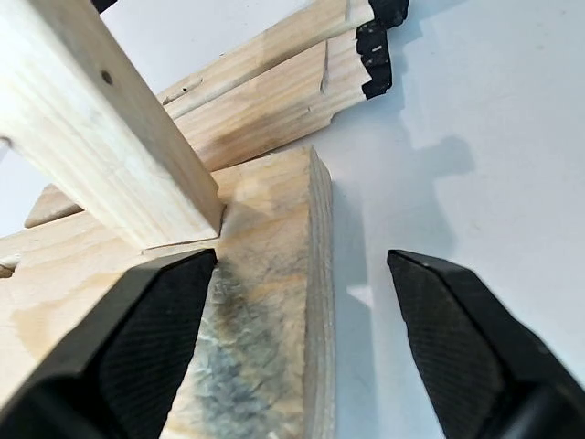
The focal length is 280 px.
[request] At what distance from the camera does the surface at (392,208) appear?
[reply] 12.3 centimetres.
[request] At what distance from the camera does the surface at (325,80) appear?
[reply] 14.2 centimetres.
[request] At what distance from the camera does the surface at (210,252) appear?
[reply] 9.6 centimetres.
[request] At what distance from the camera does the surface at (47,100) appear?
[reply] 7.5 centimetres.
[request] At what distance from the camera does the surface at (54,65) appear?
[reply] 6.6 centimetres.
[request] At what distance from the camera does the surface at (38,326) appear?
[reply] 12.7 centimetres.
